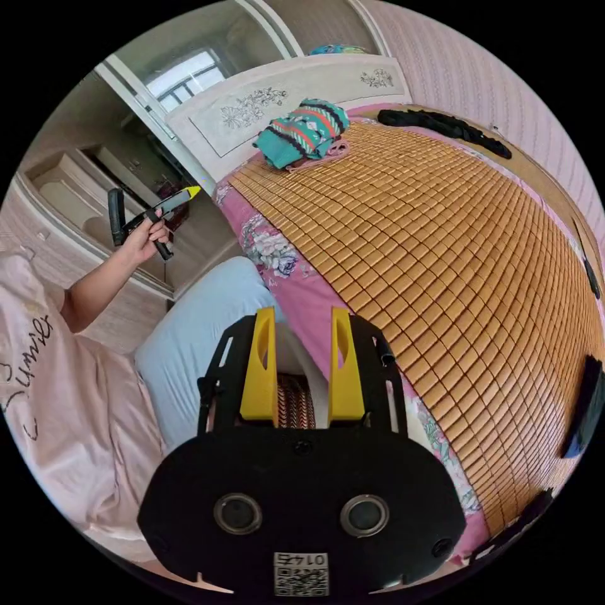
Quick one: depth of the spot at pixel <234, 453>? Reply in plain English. Around 41 mm.
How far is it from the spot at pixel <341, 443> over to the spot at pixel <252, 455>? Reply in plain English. approx 27 mm
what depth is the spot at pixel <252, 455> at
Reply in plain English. Looks like 41 mm.
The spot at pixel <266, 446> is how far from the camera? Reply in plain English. Looks like 44 mm.
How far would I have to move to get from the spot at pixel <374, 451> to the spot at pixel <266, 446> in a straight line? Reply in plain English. About 33 mm, straight-line.
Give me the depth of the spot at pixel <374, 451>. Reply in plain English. Roughly 41 mm from the viewpoint.
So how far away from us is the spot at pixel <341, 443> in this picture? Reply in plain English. 44 mm.
